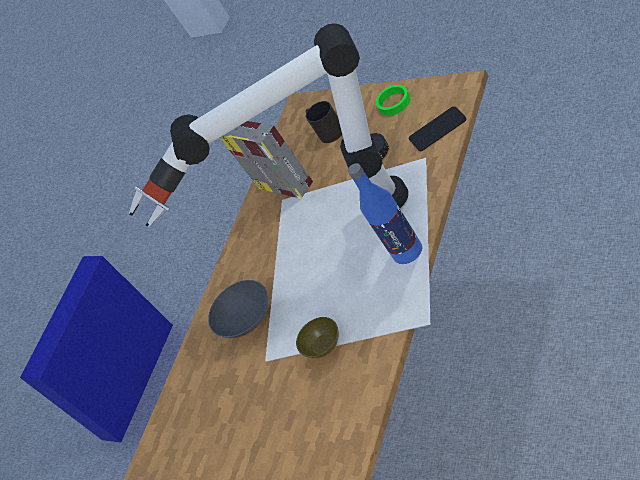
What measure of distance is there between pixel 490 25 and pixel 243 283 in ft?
6.956

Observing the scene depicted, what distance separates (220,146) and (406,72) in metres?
0.912

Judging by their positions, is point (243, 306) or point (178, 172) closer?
point (178, 172)

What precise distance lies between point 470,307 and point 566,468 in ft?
2.199

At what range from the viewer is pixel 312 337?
221.0cm

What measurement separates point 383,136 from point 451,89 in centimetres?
22.6

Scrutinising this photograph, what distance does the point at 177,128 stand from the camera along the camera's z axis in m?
2.196

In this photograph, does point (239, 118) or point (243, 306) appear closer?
point (239, 118)

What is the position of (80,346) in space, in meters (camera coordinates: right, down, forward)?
(-0.837, 0.372, 3.357)

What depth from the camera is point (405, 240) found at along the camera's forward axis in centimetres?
217.9

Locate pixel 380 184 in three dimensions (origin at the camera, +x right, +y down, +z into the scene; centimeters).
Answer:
(14.5, -13.3, 230.4)

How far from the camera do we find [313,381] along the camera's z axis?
214.7 cm

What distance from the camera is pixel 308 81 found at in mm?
2083

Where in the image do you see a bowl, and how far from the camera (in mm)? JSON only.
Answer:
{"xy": [317, 338], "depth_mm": 2209}

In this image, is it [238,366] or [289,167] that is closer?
[238,366]

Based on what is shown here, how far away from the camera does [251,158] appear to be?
249.4 centimetres

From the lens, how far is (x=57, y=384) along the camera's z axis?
3.264 meters

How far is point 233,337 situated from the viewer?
90.08 inches
